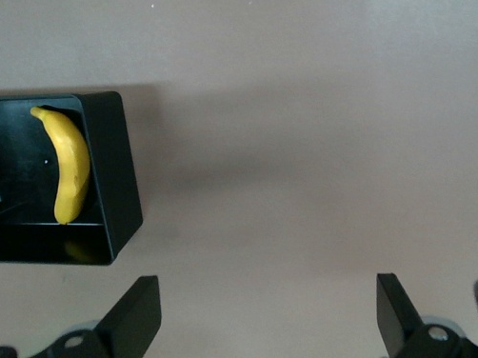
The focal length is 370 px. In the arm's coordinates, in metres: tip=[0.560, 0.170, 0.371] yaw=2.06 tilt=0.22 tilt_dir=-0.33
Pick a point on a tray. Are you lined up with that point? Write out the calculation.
Tray: pixel (119, 173)
Spot straight below the gripper: (324, 120)
Offset right in the picture ≈ -0.285 m
Offset up in the picture ≈ -0.071 m
Picture right, in the arm's axes = (cos(yaw), sin(yaw)) = (cos(2.06), sin(2.06)) = (-0.470, 0.883)
Picture up, in the arm's axes = (-sin(yaw), cos(yaw)) = (-0.883, -0.470)
Move = offset right · picture right + offset up · picture up = -0.285 · (-0.470, 0.883) + (-0.071) · (-0.883, -0.470) = (0.197, -0.218) m
Goal = tip + move = (0.560, 0.170) + (0.197, -0.218) = (0.757, -0.048) m
Length of the move = √(0.197² + (-0.218)²) = 0.294 m
Lined up (within 0.02 m)? 0.294 ≥ 0.02, so no
